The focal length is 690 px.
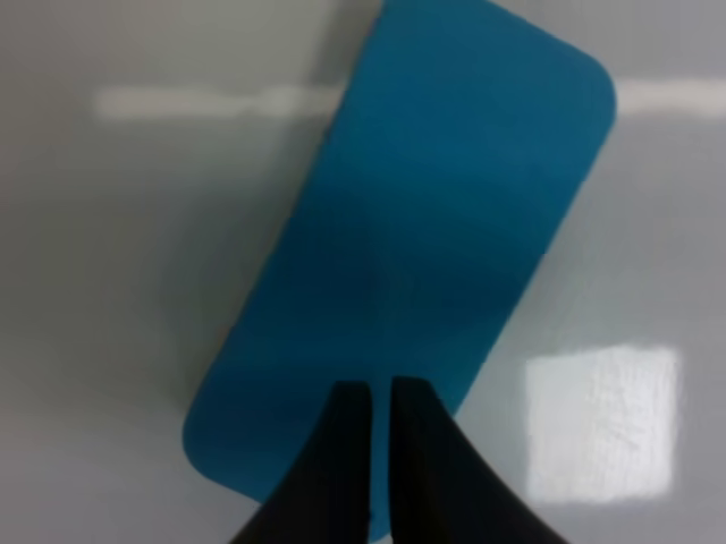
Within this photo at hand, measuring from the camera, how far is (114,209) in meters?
0.153

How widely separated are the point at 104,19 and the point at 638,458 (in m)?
0.134

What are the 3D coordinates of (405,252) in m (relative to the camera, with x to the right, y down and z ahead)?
(0.009, -0.004, 0.148)

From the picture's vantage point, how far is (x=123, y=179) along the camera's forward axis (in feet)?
0.500

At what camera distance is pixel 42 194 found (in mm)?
152

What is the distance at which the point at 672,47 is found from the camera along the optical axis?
153mm

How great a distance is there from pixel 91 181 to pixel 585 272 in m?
0.112

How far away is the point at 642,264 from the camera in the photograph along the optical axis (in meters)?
0.160

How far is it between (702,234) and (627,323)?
0.086ft

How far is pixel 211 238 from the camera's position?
15.5 centimetres

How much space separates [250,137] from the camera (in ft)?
0.501

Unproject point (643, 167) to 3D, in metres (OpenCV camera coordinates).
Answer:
(0.062, -0.024, 0.156)

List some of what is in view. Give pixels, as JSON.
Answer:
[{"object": "eraser", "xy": [408, 238]}]

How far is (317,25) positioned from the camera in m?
0.151
